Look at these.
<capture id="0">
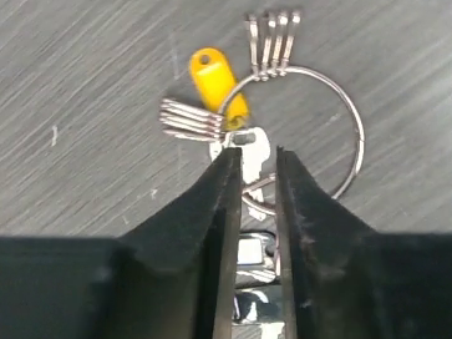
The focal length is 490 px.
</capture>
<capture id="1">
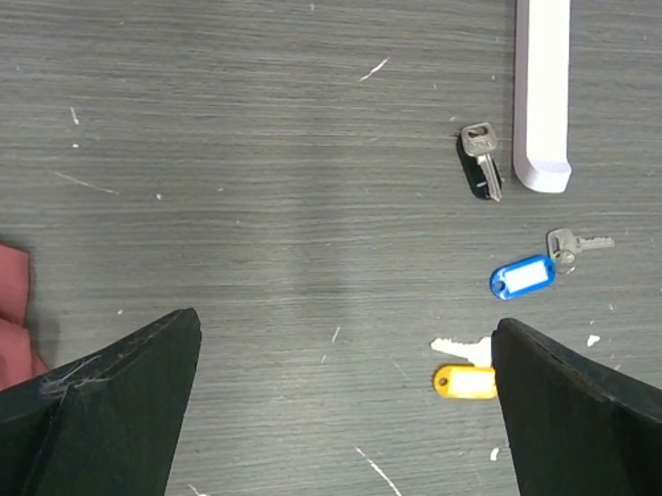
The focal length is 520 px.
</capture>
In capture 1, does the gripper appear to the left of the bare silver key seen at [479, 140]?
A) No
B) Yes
B

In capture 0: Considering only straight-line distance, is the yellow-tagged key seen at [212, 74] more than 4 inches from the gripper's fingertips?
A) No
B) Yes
B

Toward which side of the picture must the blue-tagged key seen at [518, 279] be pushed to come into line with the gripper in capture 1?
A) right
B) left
B

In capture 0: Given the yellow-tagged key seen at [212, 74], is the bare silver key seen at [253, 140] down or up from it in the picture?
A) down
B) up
A

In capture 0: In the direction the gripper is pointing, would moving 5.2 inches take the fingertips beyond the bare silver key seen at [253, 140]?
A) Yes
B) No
A

